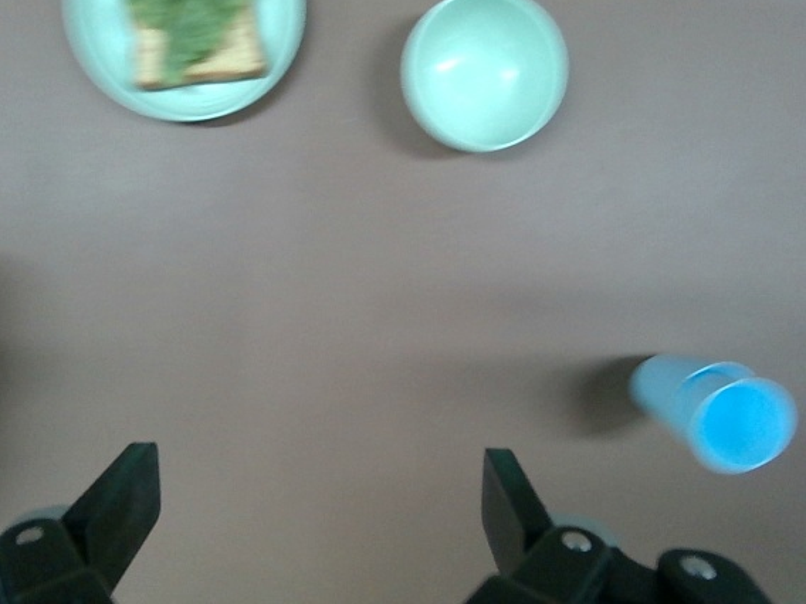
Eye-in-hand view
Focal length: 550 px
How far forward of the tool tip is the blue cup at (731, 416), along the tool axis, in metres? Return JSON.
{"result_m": 0.292}
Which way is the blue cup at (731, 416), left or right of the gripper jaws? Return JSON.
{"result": "right"}
